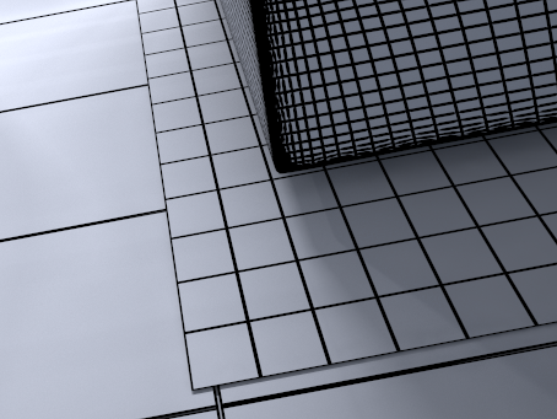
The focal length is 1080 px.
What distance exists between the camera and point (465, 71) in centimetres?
223

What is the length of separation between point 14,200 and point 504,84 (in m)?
1.11

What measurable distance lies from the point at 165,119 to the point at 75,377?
2.93 ft

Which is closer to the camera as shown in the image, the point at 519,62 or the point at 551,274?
the point at 551,274

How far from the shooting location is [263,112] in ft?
7.49

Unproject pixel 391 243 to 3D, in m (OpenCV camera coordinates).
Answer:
(0.22, 0.06, 2.17)

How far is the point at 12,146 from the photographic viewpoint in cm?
266

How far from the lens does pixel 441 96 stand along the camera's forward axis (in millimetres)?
2255

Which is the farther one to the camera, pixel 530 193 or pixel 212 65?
pixel 212 65

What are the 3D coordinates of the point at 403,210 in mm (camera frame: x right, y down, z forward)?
(251, -1, 2257)

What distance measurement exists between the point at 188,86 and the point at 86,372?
105 centimetres

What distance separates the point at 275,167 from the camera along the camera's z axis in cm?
229

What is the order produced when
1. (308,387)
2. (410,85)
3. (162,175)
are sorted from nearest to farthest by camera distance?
1. (308,387)
2. (410,85)
3. (162,175)

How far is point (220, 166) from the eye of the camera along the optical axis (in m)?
2.47

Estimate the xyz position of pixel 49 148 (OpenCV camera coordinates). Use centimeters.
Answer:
(-56, -15, 263)

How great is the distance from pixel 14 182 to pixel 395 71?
94 centimetres

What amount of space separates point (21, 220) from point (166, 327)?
1.75ft

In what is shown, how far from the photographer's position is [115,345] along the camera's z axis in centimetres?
202

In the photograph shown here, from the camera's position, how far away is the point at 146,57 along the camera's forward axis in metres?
2.98

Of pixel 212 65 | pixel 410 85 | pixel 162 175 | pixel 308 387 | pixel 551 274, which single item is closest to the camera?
pixel 308 387

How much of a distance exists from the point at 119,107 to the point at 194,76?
0.74ft

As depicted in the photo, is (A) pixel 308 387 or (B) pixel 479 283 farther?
(B) pixel 479 283

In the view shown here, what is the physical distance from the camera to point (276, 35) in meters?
2.11
